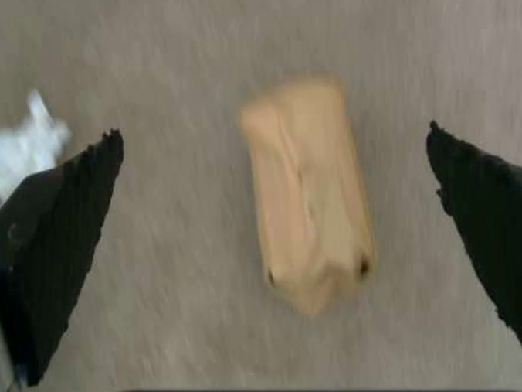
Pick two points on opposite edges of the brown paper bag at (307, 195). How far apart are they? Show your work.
Actual size ≈ 8.8 cm
Edges: (256, 205), (364, 185)
Apparent size = √((364 - 256)² + (205 - 185)²) = 110 px
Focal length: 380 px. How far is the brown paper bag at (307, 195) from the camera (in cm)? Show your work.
Distance from the camera = focal length × actual size / apparent size = 380 × 8.8 / 110 = 30.4 cm
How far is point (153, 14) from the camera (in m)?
0.415
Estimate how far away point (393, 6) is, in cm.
41.8
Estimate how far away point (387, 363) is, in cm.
34.4
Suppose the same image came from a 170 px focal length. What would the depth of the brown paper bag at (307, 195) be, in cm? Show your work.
Distance from the camera = focal length × actual size / apparent size = 170 × 8.8 / 110 = 13.6 cm
